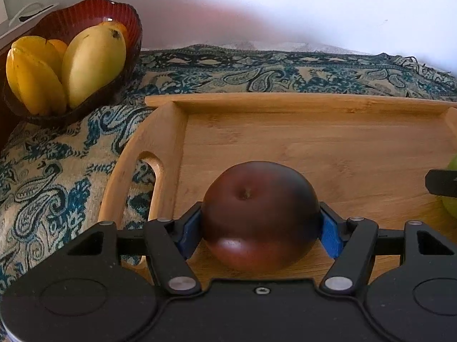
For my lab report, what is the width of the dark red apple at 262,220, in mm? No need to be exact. 59
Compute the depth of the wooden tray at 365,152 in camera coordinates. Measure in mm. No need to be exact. 226
